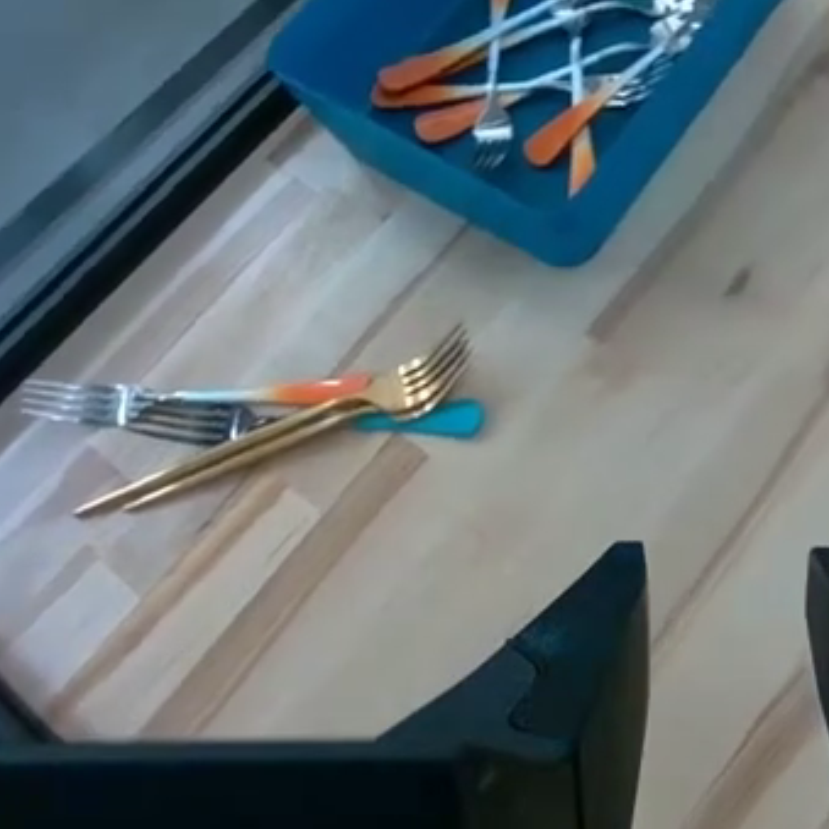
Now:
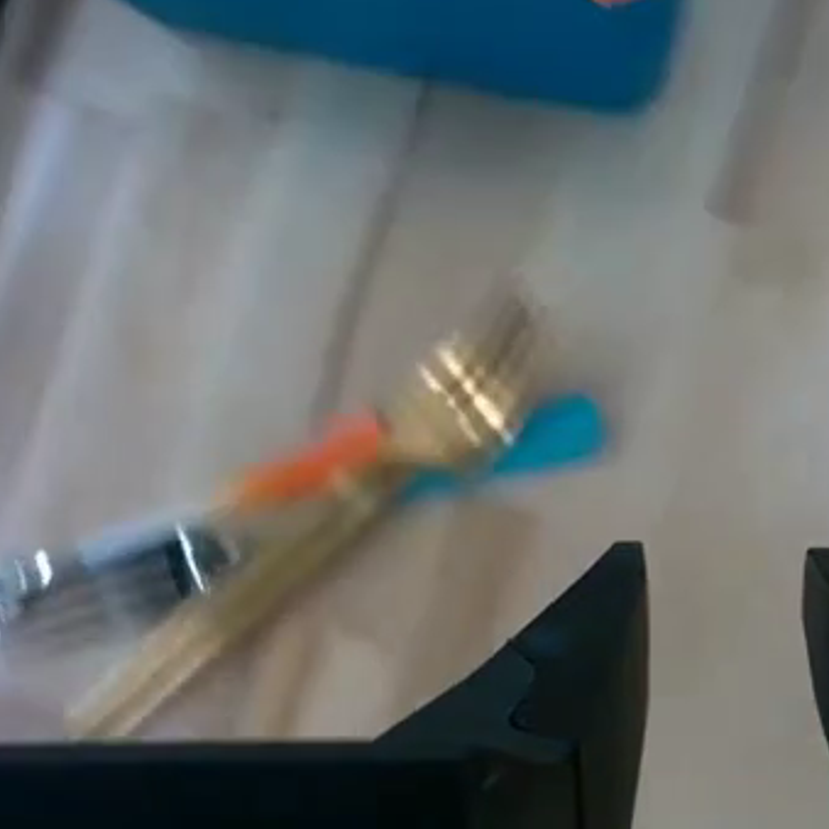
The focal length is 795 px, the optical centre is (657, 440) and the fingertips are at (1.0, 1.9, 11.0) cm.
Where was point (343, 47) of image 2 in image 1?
[435, 193]
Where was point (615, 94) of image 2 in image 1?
[560, 259]
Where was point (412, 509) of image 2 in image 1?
[360, 429]
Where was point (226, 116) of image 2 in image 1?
[361, 207]
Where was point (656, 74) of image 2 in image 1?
[586, 257]
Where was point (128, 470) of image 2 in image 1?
[227, 362]
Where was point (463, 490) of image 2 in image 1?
[392, 429]
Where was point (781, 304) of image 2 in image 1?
[605, 390]
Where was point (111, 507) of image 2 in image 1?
[207, 380]
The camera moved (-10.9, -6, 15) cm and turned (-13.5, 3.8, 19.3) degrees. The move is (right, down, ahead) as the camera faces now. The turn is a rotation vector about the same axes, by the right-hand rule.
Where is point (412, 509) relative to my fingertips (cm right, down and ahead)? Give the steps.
Same point in image 1: (360, 429)
Lens distortion: small
Without the rotation = (360, 429) rotated by (13.5, -3.8, -19.3) degrees = (275, 352)
Shift in y = 352 - 509 = -157 px
Pixels from centre = 352 - 440 = -88 px
Depth = (focal length * move down - pixels from centre * move ahead) / shift = (795 * (-6) - (-88) * 15) / (-157) = (-4770 - (-1320)) / (-157) = -3450 / (-157) = 22.0 cm
Right of the camera = (x - centre x) * depth / focal length = (412 - 657) * 22.0 / 795 = -6.8 cm
Down from the camera = (y - centre y) * depth / focal length = (509 - 440) * 22.0 / 795 = 1.9 cm
Offset = (right, down, depth) - fingertips = (-6.8, 1.9, 22.0) - (1.0, 1.9, 11.0) = (-7.8, 0.0, 11.0) cm
Between the fingers? no
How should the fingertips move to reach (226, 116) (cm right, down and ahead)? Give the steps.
Same point in image 1: (361, 207)
Lens distortion: small
Without the rotation = (361, 207) rotated by (13.5, -3.8, -19.3) degrees = (168, 117)
Shift in x = 168 - 226 = -58 px
Pixels from centre = 168 - 657 = -489 px
Depth = (focal length * move right - pixels from centre * move ahead) / shift = (795 * (-10.9) - (-489) * 15) / (-58) = (-8665.5 - (-7335)) / (-58) = -1330.5 / (-58) = 22.9 cm
Right of the camera ~ -12.6 cm
Down from the camera ~ -9.5 cm
Offset = (right, down, depth) - fingertips = (-12.6, -9.5, 22.9) - (1.0, 1.9, 11.0) = (-13.6, -11.4, 11.9) cm
Between the fingers? no
